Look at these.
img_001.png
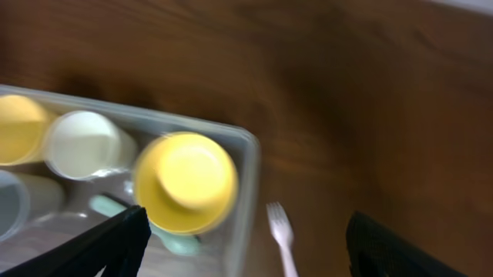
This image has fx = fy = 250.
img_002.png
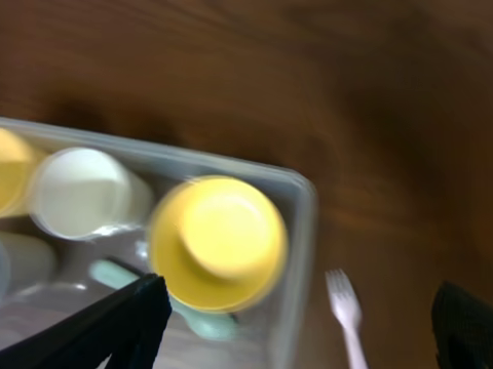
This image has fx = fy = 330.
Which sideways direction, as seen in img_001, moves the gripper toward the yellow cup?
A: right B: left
B
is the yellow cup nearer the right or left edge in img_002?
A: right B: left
B
